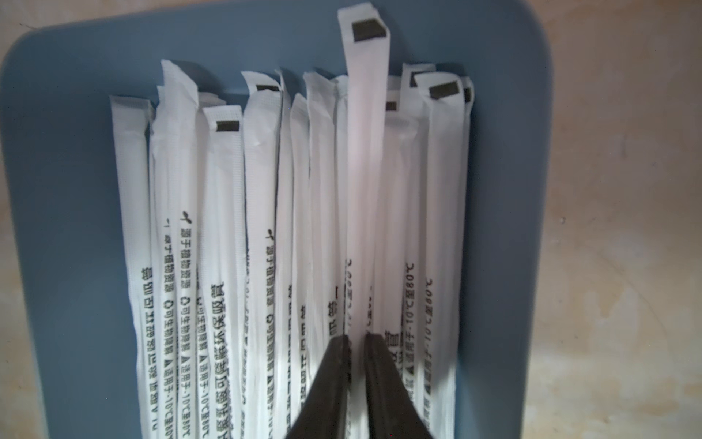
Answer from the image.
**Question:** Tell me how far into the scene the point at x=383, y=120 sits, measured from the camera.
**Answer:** 9.1 centimetres from the camera.

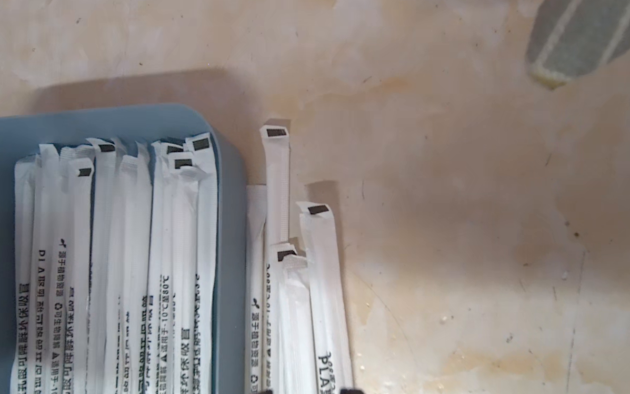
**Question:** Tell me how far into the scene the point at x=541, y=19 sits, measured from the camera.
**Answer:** 17.1 centimetres from the camera.

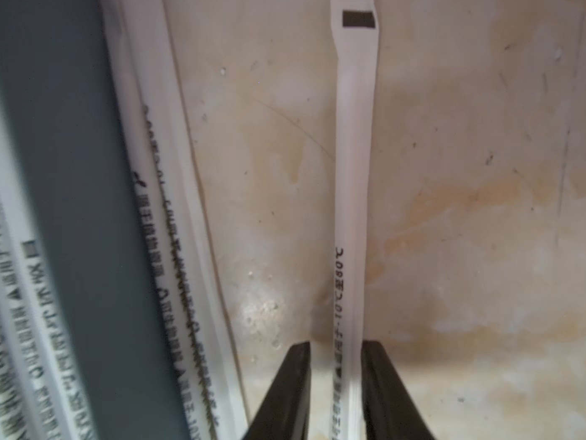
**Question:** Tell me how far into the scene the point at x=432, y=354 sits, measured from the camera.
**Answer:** 10.2 centimetres from the camera.

